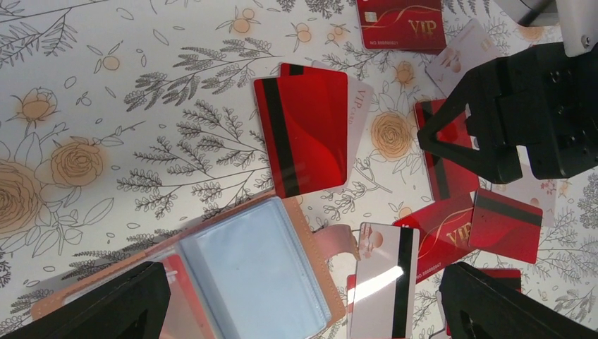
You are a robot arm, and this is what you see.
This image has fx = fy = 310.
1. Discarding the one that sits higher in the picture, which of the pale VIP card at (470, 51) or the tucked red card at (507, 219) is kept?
The tucked red card.
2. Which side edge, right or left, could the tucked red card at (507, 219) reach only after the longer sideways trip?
Left.
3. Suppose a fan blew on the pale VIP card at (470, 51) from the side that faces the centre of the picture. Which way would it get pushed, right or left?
Right.
